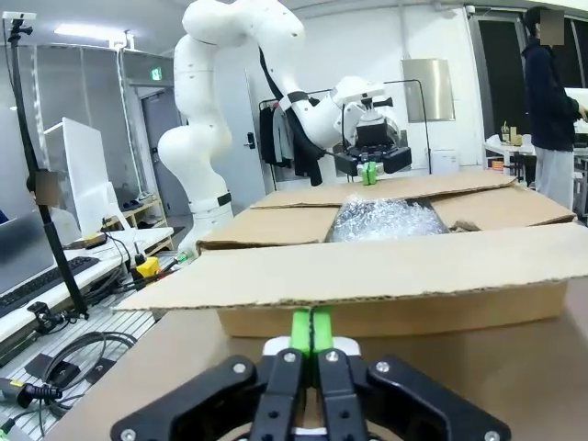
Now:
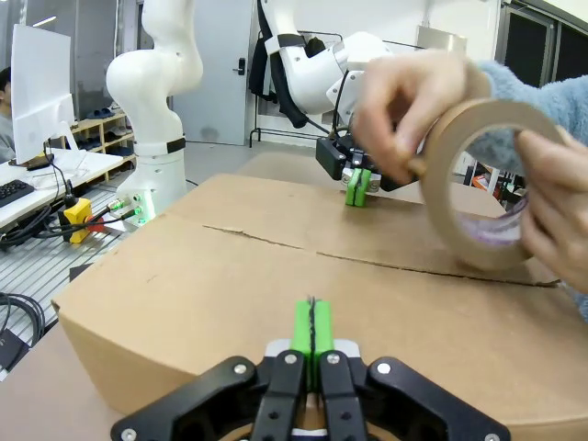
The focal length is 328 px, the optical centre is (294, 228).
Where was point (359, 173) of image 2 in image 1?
[368, 164]
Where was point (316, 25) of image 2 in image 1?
[311, 85]
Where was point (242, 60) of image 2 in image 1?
[250, 134]
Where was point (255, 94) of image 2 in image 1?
[270, 163]
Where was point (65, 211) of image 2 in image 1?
[138, 267]
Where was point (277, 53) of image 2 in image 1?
[290, 108]
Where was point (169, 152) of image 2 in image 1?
[220, 205]
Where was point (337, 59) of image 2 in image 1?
[335, 101]
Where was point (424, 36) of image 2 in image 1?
[408, 68]
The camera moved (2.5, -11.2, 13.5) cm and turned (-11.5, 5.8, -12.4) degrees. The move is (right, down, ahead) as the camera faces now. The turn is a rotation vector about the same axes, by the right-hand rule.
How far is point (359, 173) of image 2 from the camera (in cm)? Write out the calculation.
In image 1: (368, 164)
Lens distortion: small
Corrected for the turn = (368, 164) rotated by (11.5, -5.8, 12.4) degrees = (357, 109)
Parallax in y = 109 - 173 = -64 px
Pixels from centre = 109 - 228 = -119 px
Depth = (focal length × move down - pixels from centre × move ahead) / parallax = (328 × (-11.2) - (-119) × 13.5) / (-64) = (-3673.6 - (-1606.5)) / (-64) = -2067.1 / (-64) = 32.3 cm
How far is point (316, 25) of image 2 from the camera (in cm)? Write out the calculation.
In image 1: (311, 85)
Lens distortion: too large to triangulate
Depth ≈ 333.3 cm
